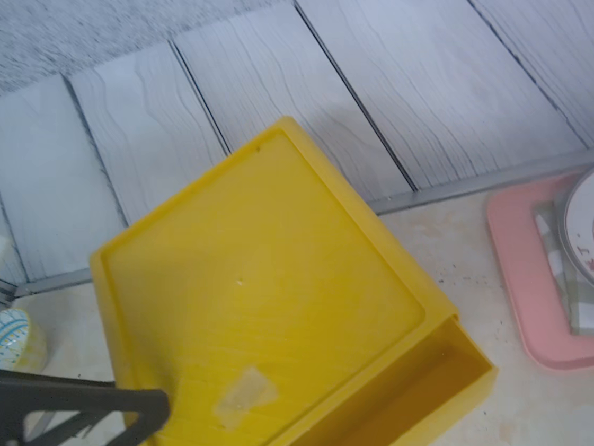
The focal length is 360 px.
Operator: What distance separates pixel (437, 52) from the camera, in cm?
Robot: 37.9 cm
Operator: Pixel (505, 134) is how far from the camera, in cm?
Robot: 41.7 cm
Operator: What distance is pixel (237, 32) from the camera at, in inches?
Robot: 17.1 in
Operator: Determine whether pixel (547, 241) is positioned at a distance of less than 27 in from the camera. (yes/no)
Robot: yes
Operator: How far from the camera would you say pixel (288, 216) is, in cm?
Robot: 25.1 cm
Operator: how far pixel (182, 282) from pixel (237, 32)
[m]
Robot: 0.288 m
